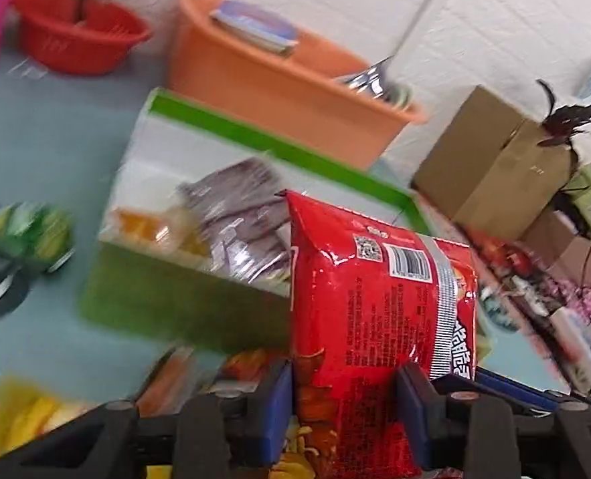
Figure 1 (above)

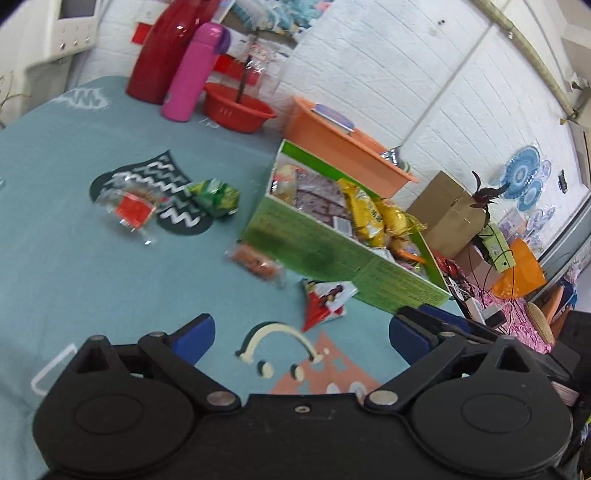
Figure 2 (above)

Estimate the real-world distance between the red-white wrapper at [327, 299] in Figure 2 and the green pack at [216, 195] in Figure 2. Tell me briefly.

About 15.9 centimetres.

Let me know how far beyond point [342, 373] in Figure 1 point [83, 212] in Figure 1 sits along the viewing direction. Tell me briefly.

About 21.0 centimetres.

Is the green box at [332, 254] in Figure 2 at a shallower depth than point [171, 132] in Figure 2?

yes

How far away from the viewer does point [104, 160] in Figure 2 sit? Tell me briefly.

25.7 centimetres or so.

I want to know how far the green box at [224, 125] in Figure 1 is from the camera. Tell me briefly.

Close to 42.6 centimetres.

